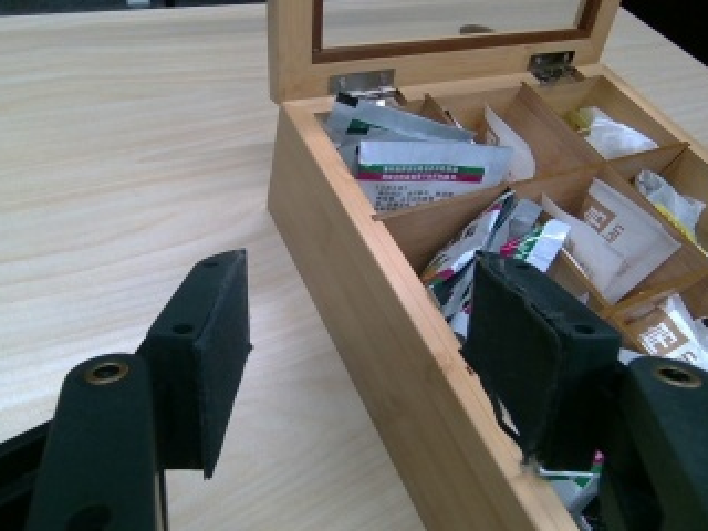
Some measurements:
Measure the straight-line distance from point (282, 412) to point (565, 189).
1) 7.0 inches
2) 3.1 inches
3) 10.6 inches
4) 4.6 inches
1) 7.0 inches
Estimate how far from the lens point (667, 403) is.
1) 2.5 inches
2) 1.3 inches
1) 2.5 inches
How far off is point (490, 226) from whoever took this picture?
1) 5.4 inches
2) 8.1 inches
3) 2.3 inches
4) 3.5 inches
2) 8.1 inches
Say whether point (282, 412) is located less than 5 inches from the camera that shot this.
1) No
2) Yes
1) No
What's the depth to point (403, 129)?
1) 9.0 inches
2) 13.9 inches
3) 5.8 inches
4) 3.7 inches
1) 9.0 inches
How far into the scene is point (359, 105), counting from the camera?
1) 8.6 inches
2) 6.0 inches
1) 8.6 inches
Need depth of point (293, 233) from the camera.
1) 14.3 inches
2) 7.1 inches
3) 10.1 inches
3) 10.1 inches
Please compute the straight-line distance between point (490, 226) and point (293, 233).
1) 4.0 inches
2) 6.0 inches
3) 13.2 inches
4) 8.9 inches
1) 4.0 inches
